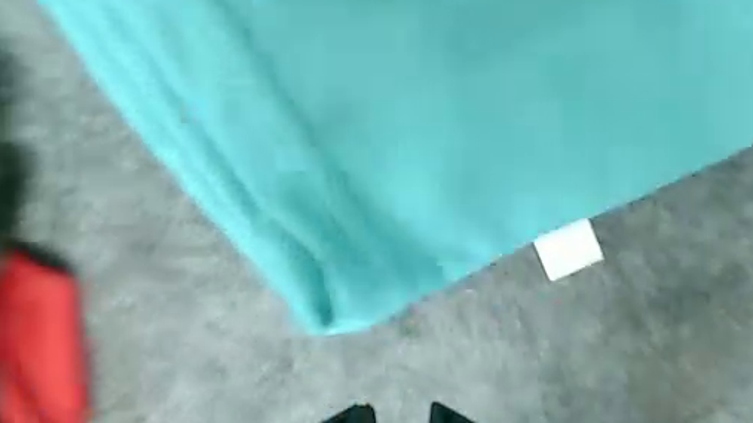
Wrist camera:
> Could you tell me the width of the small white tag at pixel (x=568, y=251)? Measure in centimetres.
1.5 centimeters
> The small white tag at pixel (x=568, y=251) — depth? Measure in centimetres.
17.4 centimeters
> Give me the depth of the teal shirt at pixel (x=510, y=91). Measure in centimetres.
15.5 centimeters
